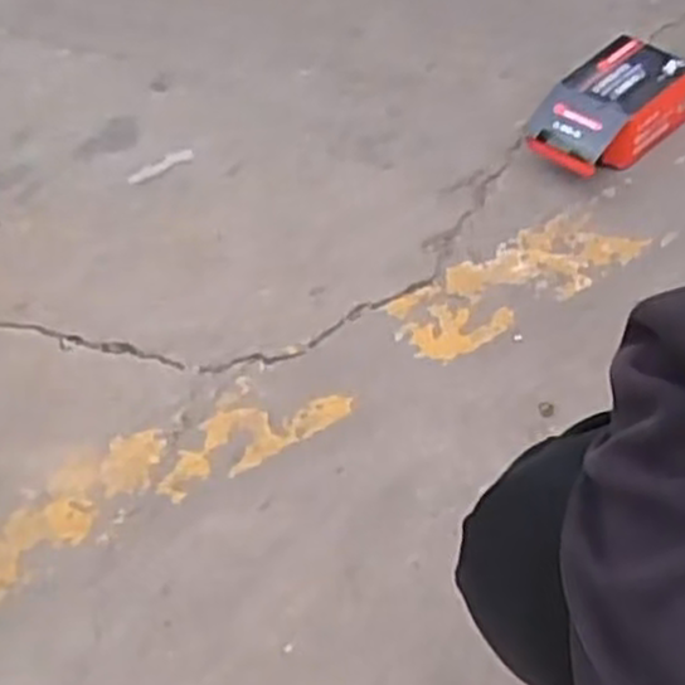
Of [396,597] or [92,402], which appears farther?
[92,402]

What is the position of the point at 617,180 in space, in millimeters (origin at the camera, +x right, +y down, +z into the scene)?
(306, -179, 1044)

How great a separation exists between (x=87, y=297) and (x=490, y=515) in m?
0.737

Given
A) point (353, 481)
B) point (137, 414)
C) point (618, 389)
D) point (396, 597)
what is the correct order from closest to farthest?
1. point (618, 389)
2. point (396, 597)
3. point (353, 481)
4. point (137, 414)

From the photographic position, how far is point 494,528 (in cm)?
42.1

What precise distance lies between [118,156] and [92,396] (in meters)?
0.347

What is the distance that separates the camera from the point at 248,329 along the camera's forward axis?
100.1cm

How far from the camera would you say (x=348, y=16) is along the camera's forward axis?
1.319 meters

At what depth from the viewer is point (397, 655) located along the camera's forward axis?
0.755 meters

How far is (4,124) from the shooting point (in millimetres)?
1256

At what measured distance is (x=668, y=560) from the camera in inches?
11.27

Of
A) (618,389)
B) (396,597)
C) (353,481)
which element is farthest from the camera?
(353,481)

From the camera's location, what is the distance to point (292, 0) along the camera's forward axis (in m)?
1.376

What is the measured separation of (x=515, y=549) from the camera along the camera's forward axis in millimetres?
413

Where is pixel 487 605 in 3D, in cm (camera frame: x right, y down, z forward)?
(6.5, 11.8, 41.8)

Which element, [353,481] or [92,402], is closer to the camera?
[353,481]

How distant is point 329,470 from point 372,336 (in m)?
0.156

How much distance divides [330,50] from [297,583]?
29.49 inches

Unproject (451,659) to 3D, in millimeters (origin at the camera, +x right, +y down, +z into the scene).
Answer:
(87, 253, 743)

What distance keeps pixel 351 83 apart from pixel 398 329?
41.2 cm

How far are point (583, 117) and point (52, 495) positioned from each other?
2.146ft

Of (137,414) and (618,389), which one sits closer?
(618,389)

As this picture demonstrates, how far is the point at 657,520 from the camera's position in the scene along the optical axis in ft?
0.968
